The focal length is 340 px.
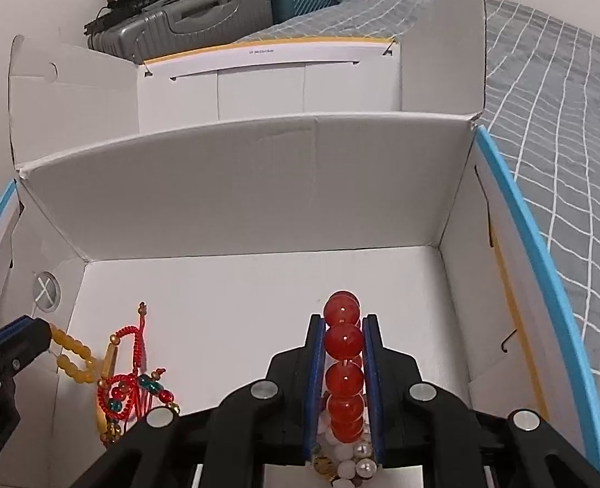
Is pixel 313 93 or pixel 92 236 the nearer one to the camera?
pixel 92 236

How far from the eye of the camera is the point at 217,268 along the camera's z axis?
26.7 cm

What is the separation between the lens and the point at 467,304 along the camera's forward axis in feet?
0.64

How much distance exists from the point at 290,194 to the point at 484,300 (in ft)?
0.45

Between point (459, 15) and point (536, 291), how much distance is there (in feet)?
0.63

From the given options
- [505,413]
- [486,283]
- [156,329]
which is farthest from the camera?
[156,329]

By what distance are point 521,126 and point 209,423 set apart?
50.2 cm

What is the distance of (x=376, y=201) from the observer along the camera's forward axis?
0.722 ft

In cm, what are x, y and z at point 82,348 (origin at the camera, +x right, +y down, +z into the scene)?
(-15.4, 7.1, 19.2)

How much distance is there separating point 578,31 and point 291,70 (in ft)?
3.08

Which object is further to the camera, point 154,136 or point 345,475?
point 154,136

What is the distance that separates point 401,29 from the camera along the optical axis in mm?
649

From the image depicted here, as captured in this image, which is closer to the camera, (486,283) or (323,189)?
(486,283)

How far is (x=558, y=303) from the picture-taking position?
0.10m

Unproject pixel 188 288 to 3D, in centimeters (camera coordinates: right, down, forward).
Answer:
(-9.0, 3.5, 25.9)

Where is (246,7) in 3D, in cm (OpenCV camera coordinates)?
(-15.6, -58.7, 68.9)

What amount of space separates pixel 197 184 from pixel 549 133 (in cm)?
47.3

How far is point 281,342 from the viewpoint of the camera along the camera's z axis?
225mm

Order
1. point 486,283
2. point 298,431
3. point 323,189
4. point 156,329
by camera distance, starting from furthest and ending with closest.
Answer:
point 156,329, point 323,189, point 486,283, point 298,431

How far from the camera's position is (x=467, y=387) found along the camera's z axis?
0.616 feet

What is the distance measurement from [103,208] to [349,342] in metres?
0.22

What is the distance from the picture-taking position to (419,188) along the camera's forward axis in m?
0.21

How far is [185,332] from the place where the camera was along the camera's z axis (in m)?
0.24
